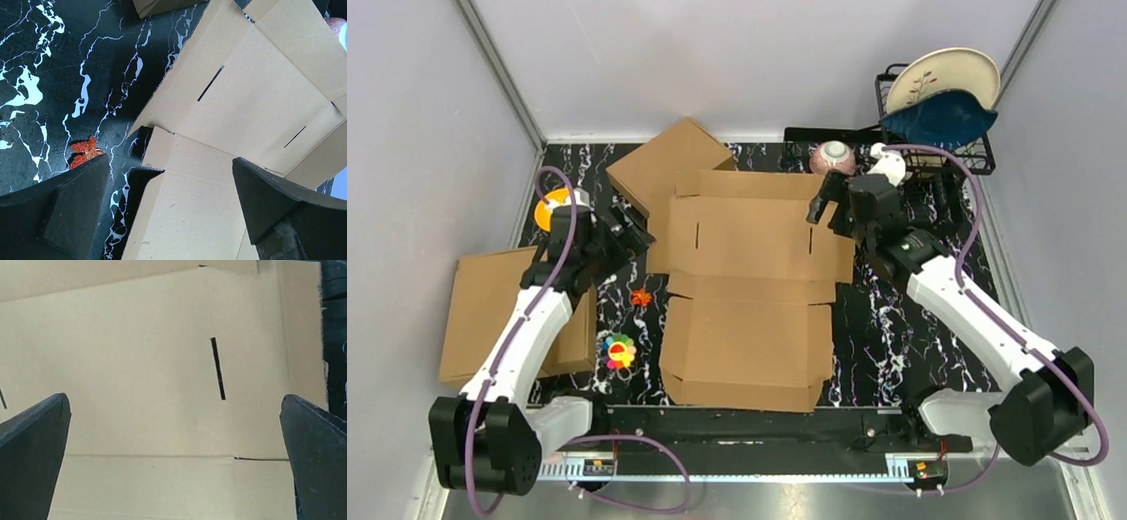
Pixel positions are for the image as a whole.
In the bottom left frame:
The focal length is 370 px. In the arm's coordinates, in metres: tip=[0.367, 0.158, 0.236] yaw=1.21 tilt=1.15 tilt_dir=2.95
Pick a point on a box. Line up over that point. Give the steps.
Box: pixel (117, 342)
Going straight down, the gripper lands at: (256, 427)
Error right in the picture ≈ -0.117 m
Error up in the picture ≈ 0.081 m
Picture right, in the arm's axes = (cos(yaw), sin(yaw)) = (cos(1.21), sin(1.21)) = (0.353, 0.936)
Picture up, in the arm's axes = (-sin(yaw), cos(yaw)) = (-0.936, 0.353)
Move = error right × picture right + error up × picture up = -0.117 × (0.353, 0.936) + 0.081 × (-0.936, 0.353) = (-0.117, -0.081) m
Target = tip + move = (0.367, 0.158) + (-0.117, -0.081) = (0.250, 0.077) m
Length of the move = √((-0.117)² + (-0.081)²) = 0.142 m
Already lined up (within 0.02 m)? 0.142 ≥ 0.02, so no
